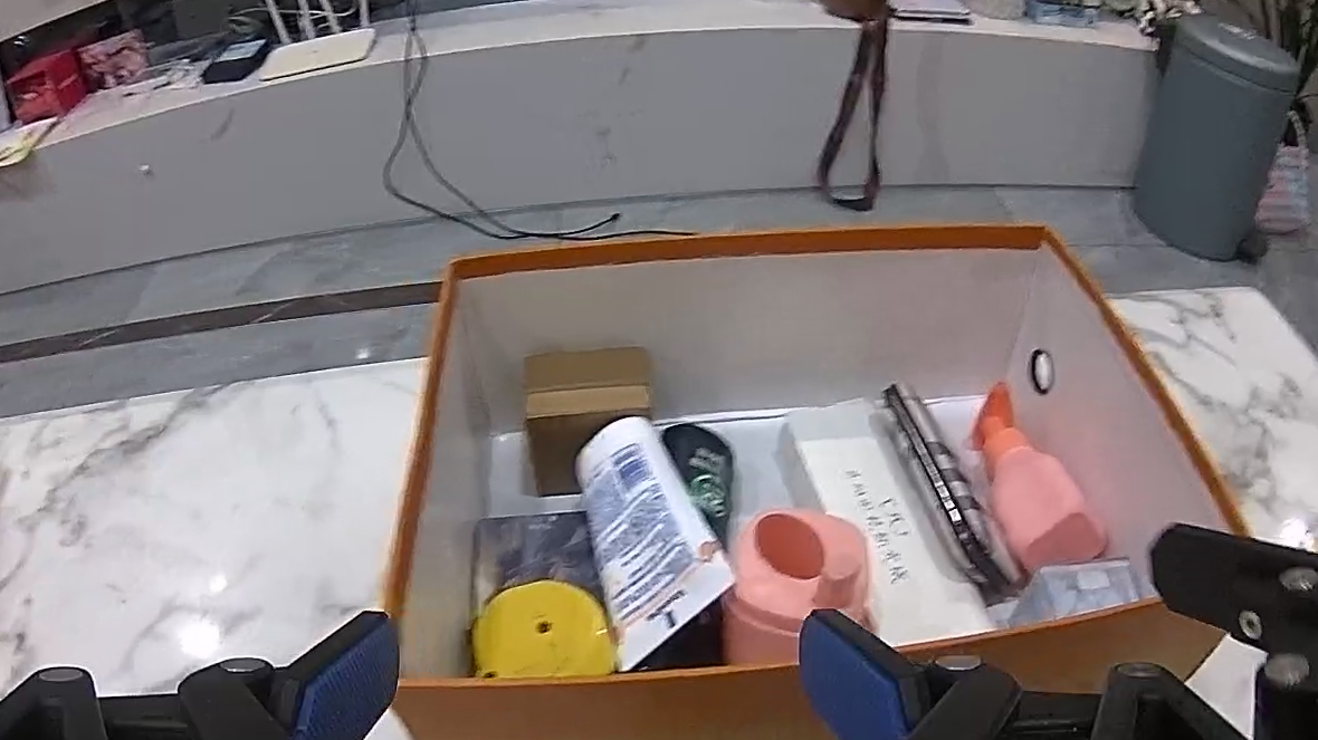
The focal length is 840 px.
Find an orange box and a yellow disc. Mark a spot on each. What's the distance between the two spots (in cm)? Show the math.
Orange box: pixel (752, 328), depth ≈ 39.3 cm
Yellow disc: pixel (535, 630), depth ≈ 30.6 cm
Gap across the image ≈ 15.7 cm
Depth gap = 39.3 - 30.6 = 8.7 cm
Distance = √(gap across the image² + depth gap²) = √(15.7² + 8.7²) = 17.9 cm
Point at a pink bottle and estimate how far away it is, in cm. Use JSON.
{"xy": [795, 565], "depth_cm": 30.0}
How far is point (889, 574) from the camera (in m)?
0.326
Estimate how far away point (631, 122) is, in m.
1.276
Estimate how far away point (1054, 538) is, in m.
0.311
